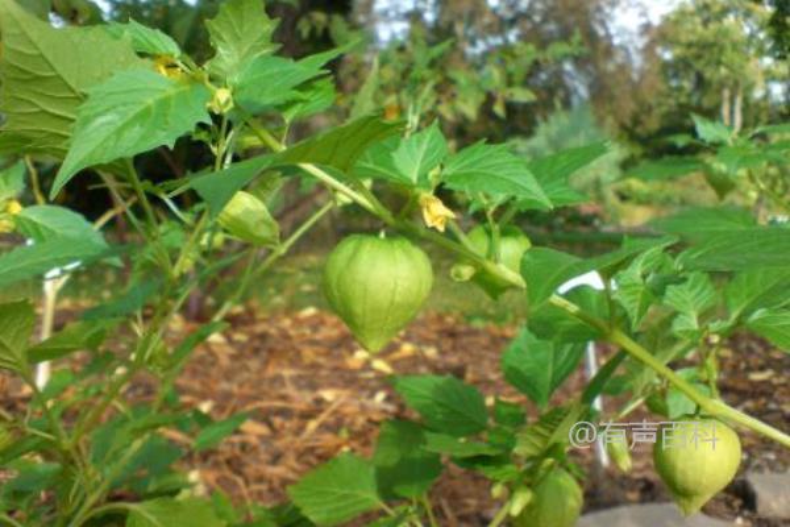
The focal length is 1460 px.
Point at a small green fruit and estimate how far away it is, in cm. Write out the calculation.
Location: (377, 286)
Endpoints: (368, 349), (383, 239)
Apparent size = √((383 - 368)² + (349 - 239)²) = 111 px
Physical size ≈ 4.7 cm
Distance = focal length × physical size / apparent size = 1460 × 4.7 / 111 = 61.8 cm
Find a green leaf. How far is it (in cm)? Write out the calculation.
Location: (132, 119)
Endpoints: (53, 183), (202, 84)
Apparent size = √((202 - 53)² + (183 - 84)²) = 179 px
Physical size ≈ 6.6 cm
Distance = focal length × physical size / apparent size = 1460 × 6.6 / 179 = 53.8 cm
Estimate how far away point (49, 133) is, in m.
0.591
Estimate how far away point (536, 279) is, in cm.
54.4
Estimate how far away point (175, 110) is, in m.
0.544
